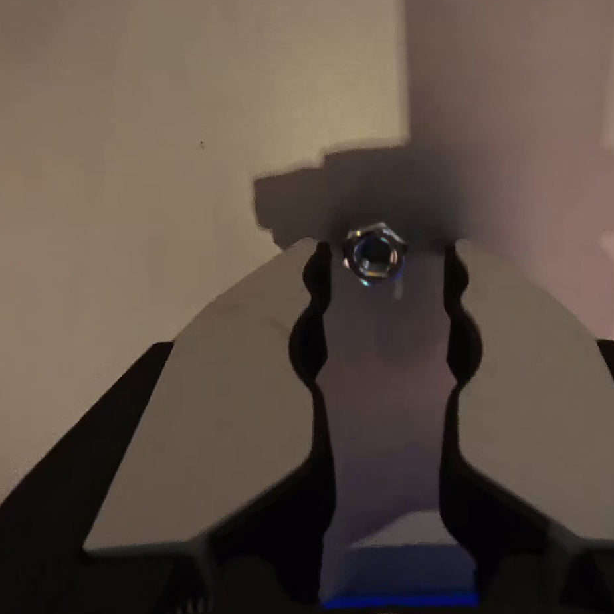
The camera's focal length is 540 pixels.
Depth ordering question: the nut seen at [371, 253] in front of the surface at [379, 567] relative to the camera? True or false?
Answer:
True
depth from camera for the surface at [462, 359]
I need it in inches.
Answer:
3.9 inches
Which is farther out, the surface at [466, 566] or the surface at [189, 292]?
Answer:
The surface at [466, 566]
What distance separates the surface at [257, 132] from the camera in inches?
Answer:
5.4 inches
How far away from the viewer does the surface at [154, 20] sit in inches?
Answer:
5.1 inches
